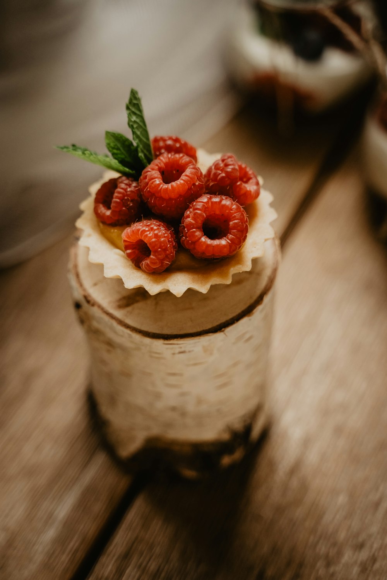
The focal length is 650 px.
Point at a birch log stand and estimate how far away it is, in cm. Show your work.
Position in the image: (179, 365)
Edge pixels: (76, 244), (237, 460)
Span in pixels = sqrt((237 - 76)**2 + (460 - 244)**2) = 269 px
True span ~ 9.2 cm
Depth = focal length * true span / span in pixels = 650 * 9.2 / 269 = 22.2 cm
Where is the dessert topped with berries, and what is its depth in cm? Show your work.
Position in the image: (172, 210)
Edge pixels: (59, 148), (262, 247)
Span in pixels = sqrt((262 - 59)**2 + (247 - 148)**2) = 226 px
True span ~ 7.2 cm
Depth = focal length * true span / span in pixels = 650 * 7.2 / 226 = 20.7 cm
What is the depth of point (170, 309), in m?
0.21
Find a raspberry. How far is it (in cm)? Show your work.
Position in the image: (214, 227)
Edge pixels: (180, 240), (246, 215)
Span in pixels = sqrt((246 - 180)**2 + (240 - 215)**2) = 71 px
True span ~ 2.1 cm
Depth = focal length * true span / span in pixels = 650 * 2.1 / 71 = 19.2 cm
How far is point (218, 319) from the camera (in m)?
0.21
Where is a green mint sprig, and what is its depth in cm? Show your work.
Position in the image: (122, 144)
Edge pixels: (96, 164), (146, 126)
Span in pixels = sqrt((146 - 96)**2 + (164 - 126)**2) = 63 px
True span ~ 2.0 cm
Depth = focal length * true span / span in pixels = 650 * 2.0 / 63 = 20.6 cm
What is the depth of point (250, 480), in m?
0.27
